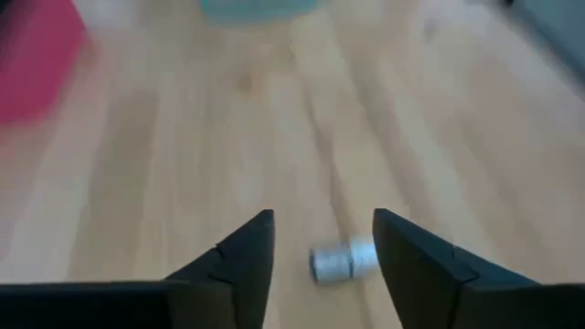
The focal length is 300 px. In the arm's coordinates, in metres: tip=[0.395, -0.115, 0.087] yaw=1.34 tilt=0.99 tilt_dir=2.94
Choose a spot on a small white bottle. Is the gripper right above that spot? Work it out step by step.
Small white bottle: at (343, 260)
Where the gripper would land: (320, 283)
Gap right in the image: about 0.015 m
Gap up in the image: about 0.012 m
Image right, in the arm's axes = (cos(yaw), sin(yaw)) = (cos(1.34), sin(1.34)) = (0.229, 0.973)
Image up, in the arm's axes = (-sin(yaw), cos(yaw)) = (-0.973, 0.229)
Move = gap right * image right + gap up * image up = 0.015 * (0.229, 0.973) + 0.012 * (-0.973, 0.229) = (-0.008, 0.017) m
New position = tip + move = (0.395, -0.115) + (-0.008, 0.017) = (0.387, -0.098) m
Distance to move = sqrt((-0.008)^2 + 0.017^2) = 0.019 m
Lined up (within 0.02 m)? 0.019 < 0.02, so yes
